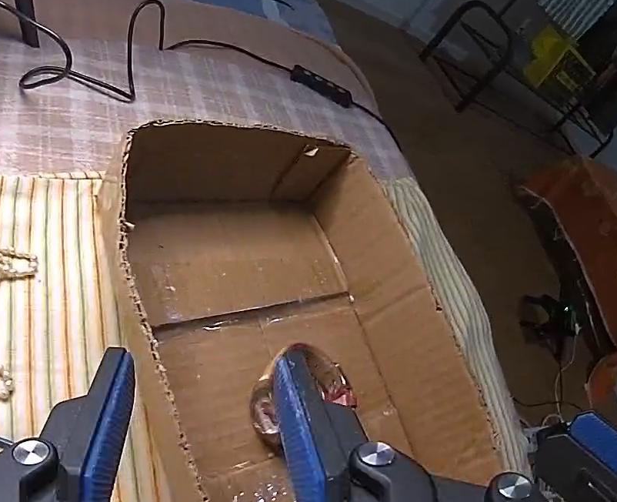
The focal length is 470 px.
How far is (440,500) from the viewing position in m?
0.075

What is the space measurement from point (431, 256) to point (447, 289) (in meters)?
0.034

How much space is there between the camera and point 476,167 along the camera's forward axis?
1540 mm

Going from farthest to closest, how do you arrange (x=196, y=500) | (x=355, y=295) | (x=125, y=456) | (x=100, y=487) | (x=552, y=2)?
1. (x=552, y=2)
2. (x=355, y=295)
3. (x=125, y=456)
4. (x=196, y=500)
5. (x=100, y=487)

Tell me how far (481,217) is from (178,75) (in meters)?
1.170

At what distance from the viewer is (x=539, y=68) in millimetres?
1840

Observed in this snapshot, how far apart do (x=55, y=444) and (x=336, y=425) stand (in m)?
0.055

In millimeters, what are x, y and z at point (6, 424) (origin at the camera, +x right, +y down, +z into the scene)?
(-129, 79, 168)

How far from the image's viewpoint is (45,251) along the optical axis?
0.728 ft

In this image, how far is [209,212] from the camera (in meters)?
0.291

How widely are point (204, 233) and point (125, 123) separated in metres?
0.105

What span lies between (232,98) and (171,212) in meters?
0.157

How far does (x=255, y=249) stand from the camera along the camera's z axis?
0.976 feet

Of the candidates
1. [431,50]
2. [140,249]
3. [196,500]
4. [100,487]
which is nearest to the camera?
[100,487]

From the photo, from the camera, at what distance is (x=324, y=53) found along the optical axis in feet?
1.817

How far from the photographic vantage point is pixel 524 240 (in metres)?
1.467

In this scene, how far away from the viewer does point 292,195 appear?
1.099ft

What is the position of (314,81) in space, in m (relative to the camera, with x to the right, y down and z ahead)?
(0.011, -0.174, 0.471)

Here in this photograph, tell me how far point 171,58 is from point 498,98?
86.12 inches

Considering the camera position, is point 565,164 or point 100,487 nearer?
point 100,487

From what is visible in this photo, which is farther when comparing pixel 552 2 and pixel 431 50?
pixel 431 50

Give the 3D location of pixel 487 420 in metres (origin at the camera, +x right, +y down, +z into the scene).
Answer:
(0.110, 0.098, 0.256)

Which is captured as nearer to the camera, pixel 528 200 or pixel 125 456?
pixel 125 456
